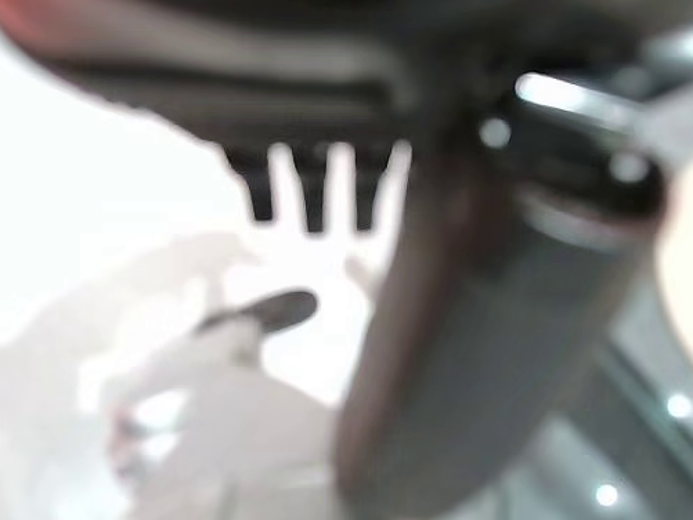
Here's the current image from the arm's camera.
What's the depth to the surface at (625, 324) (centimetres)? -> About 19.7 cm.
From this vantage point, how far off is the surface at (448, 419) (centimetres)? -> About 6.3 cm.
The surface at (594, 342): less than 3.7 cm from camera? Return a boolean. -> False
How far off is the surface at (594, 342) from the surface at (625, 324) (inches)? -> About 7.0 in.
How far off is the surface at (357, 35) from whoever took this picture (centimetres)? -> About 4.3 cm.
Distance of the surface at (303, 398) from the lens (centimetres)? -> About 14.8 cm.
